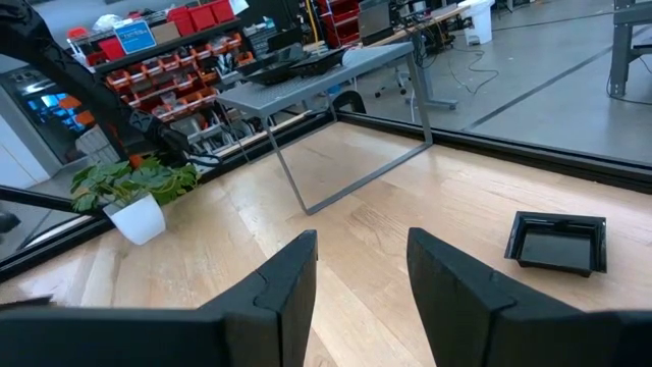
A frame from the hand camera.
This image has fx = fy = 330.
the small square black plate near (557, 241) less than 40cm from the end effector fingertips Answer: yes
